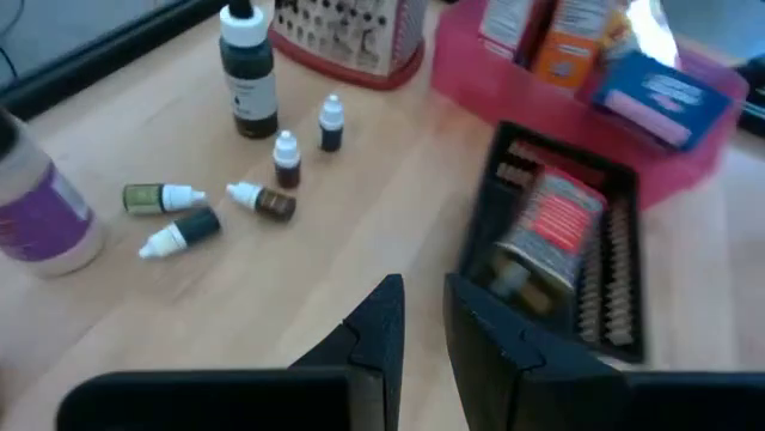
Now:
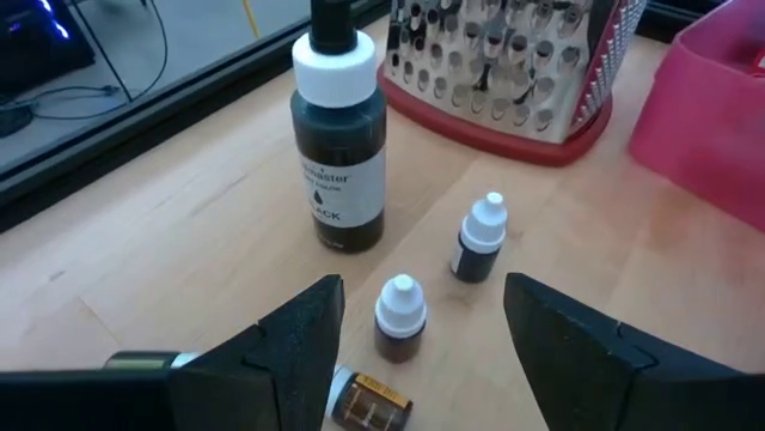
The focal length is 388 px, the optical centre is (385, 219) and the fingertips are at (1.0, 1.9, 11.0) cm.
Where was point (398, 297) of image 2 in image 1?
[283, 143]
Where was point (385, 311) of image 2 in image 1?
[278, 152]
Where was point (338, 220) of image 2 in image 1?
[250, 115]
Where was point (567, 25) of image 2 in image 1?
[377, 3]
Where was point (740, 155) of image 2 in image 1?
[477, 83]
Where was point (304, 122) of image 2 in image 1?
[229, 54]
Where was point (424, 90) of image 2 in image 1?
[301, 40]
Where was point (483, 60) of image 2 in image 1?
[334, 22]
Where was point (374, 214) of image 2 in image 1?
[271, 112]
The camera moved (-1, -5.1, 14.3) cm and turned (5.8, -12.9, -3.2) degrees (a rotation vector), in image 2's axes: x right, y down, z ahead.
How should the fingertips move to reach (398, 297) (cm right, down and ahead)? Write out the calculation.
Same point in image 1: (283, 143)
Lens distortion: small
Corrected for the turn = (283, 143) rotated by (-5.8, 12.9, 3.2) degrees = (377, 182)
Shift in y = 182 − 297 = -115 px
Pixels from centre = 182 − 219 = -37 px
Depth = (focal length × move down − pixels from centre × move ahead) ÷ shift = (388 × (-5.1) − (-37) × 14.3) ÷ (-115) = (-1978.8 − (-529.1)) ÷ (-115) = -1449.7 ÷ (-115) = 12.6 cm
Right of the camera = (x − centre x) × depth ÷ focal length = (398 − 385) × 12.6 ÷ 388 = 0.4 cm
Down from the camera = (y − centre y) × depth ÷ focal length = (297 − 219) × 12.6 ÷ 388 = 2.5 cm
From the fingertips = (right, down, depth) − fingertips = (0.4, 2.5, 12.6) − (1.0, 1.9, 11.0) = (-0.6, 0.6, 1.6) cm
Would the fingertips close on that exact spot? maybe
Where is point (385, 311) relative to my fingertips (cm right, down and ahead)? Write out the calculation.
Same point in image 1: (278, 152)
Lens distortion: small
Corrected for the turn = (278, 152) rotated by (-5.8, 12.9, 3.2) degrees = (371, 190)
Shift in y = 190 − 311 = -121 px
Pixels from centre = 190 − 219 = -29 px
Depth = (focal length × move down − pixels from centre × move ahead) ÷ shift = (388 × (-5.1) − (-29) × 14.3) ÷ (-121) = (-1978.8 − (-414.7)) ÷ (-121) = -1564.1 ÷ (-121) = 12.9 cm
Right of the camera = (x − centre x) × depth ÷ focal length = (385 − 385) × 12.9 ÷ 388 = 0.0 cm
Down from the camera = (y − centre y) × depth ÷ focal length = (311 − 219) × 12.9 ÷ 388 = 3.1 cm
From the fingertips = (right, down, depth) − fingertips = (0.0, 3.1, 12.9) − (1.0, 1.9, 11.0) = (-1.0, 1.2, 1.9) cm
Would the fingertips close on that exact spot? maybe
